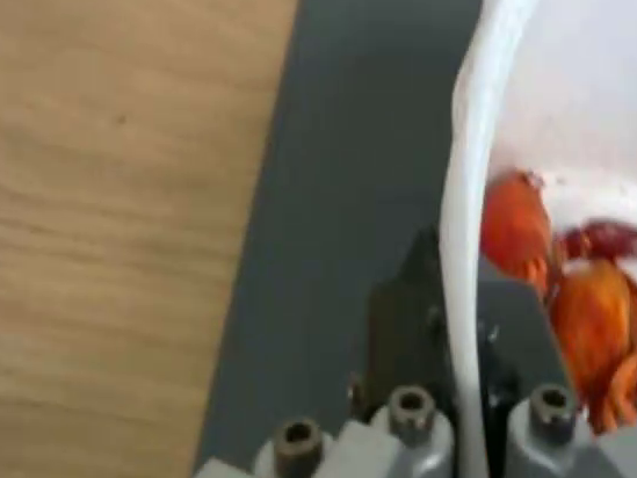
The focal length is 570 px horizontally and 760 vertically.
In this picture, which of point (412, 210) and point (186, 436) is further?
point (412, 210)

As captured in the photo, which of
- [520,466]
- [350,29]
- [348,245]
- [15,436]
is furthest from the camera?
[350,29]

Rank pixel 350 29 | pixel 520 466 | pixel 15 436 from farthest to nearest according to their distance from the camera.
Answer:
pixel 350 29
pixel 15 436
pixel 520 466

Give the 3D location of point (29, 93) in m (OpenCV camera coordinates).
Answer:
(-0.099, -0.038, 0.211)

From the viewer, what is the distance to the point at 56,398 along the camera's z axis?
17.9 centimetres

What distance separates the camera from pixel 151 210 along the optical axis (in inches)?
8.05

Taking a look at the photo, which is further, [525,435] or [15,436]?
[15,436]

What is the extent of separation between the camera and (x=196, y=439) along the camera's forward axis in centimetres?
18.0

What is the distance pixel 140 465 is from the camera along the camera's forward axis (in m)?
0.176

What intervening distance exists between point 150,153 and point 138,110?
0.014 m

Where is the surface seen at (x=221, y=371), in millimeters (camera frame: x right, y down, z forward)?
(-31, 32, 187)

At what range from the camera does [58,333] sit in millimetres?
186

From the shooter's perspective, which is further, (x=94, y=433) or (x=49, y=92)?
(x=49, y=92)

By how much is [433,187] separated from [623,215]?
0.076 meters

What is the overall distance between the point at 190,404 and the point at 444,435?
0.110 metres

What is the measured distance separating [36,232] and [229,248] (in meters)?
0.060

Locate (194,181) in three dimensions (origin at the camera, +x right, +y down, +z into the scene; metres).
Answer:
(-0.044, -0.015, 0.211)

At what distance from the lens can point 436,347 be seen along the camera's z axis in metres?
0.110

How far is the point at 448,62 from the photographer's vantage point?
0.828ft

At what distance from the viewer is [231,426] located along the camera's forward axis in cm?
18.2

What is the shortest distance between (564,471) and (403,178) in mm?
148

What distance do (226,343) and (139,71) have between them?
0.087 m

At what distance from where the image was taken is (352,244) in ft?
0.696
